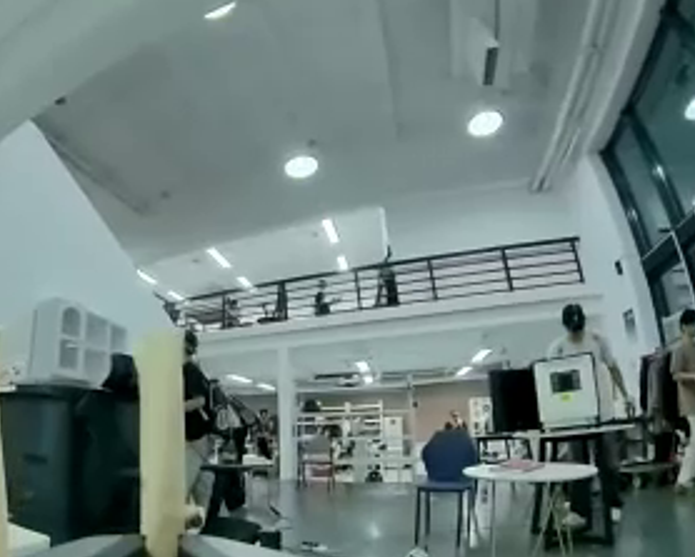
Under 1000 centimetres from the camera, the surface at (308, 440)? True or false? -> True
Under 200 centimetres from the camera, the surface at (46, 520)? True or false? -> True
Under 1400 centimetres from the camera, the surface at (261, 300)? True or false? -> True
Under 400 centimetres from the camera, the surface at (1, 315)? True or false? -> True
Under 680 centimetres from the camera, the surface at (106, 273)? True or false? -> True
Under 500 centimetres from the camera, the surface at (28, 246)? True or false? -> True
